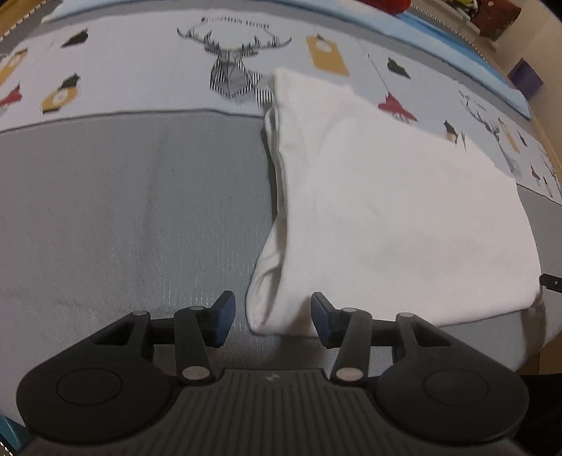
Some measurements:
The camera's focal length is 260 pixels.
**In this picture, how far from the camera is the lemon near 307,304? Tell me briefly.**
I'd need a view that shows the lemon, and this one doesn't.

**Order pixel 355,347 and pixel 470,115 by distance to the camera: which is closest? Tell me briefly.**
Pixel 355,347.

